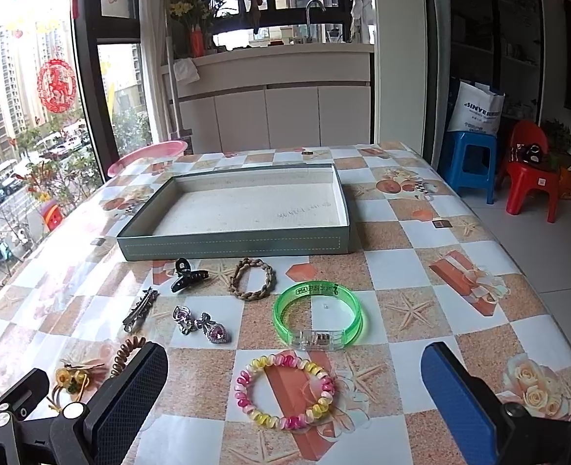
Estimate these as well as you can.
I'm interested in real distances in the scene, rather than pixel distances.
- Determine the distance from the spot at x=545, y=208 to the spot at x=404, y=80. Roughly is fine.
- Approx. 1.4 m.
- From this vantage point, how far off is the spot at x=241, y=274? Roughly is fine.
- Approx. 0.3 m.
- When you look at this picture and think about how far things are from the camera, which would you say is nearer, the spot at x=114, y=167 or the spot at x=368, y=429?
- The spot at x=368, y=429.
- Tell me the distance from the camera to the spot at x=545, y=208. Roughly is fine.
- Approx. 1.5 m.
- What's the distance to the spot at x=194, y=11 from the camera position? Roughly is fine.
- Approx. 1.4 m.
- I want to know how far the spot at x=404, y=80 is from the camera. Roughly is fine.
- Approx. 1.3 m.
- Quick sanity check: the spot at x=112, y=385 more than 0.2 m out from the camera? Return a boolean.
- False
